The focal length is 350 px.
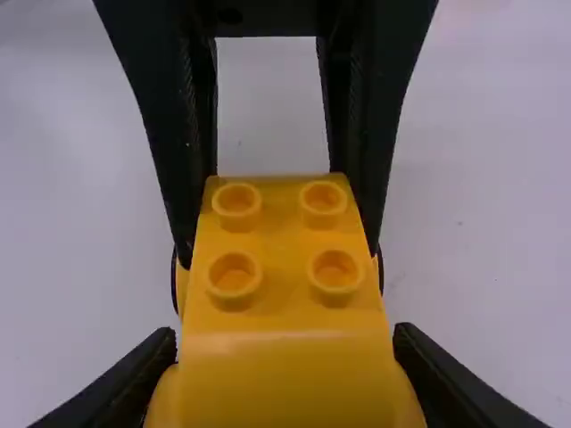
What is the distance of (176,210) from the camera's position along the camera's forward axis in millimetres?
79

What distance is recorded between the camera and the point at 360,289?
66mm

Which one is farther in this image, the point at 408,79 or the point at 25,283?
the point at 25,283

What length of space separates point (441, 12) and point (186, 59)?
342mm

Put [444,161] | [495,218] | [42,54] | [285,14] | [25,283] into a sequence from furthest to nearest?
1. [42,54]
2. [444,161]
3. [495,218]
4. [25,283]
5. [285,14]

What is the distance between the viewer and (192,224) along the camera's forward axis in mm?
81

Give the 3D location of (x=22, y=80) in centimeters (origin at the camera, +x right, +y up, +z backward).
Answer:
(-17.3, 9.0, -22.7)

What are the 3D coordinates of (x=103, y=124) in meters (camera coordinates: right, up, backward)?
(-0.102, 0.052, -0.194)

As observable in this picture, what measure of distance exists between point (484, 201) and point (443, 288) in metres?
0.054

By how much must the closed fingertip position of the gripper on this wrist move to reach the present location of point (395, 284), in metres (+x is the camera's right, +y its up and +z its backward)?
(0.039, 0.011, -0.032)

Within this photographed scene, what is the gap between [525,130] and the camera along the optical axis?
0.194 meters

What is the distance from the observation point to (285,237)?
0.073 meters

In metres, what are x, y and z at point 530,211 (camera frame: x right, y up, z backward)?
(0.107, 0.003, -0.152)

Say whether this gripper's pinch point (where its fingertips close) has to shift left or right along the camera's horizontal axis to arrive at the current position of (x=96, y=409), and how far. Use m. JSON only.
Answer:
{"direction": "left", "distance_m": 0.032}

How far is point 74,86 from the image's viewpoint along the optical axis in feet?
0.729

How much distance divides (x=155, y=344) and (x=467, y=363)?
92mm

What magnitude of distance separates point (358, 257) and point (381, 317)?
0.041 feet

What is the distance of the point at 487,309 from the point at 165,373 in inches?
4.18

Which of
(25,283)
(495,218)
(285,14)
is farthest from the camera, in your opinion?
(495,218)

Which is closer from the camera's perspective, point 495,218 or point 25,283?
point 25,283

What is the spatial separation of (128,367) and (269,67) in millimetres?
219

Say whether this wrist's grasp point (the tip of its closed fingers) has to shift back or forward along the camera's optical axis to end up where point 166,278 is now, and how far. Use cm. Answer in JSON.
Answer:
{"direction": "forward", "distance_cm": 3.3}

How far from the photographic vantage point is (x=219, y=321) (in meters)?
0.062

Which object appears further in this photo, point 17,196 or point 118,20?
point 17,196

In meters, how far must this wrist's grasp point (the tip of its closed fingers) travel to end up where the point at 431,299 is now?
0.058

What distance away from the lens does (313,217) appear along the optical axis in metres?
0.074

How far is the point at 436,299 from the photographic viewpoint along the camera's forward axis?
0.123 m
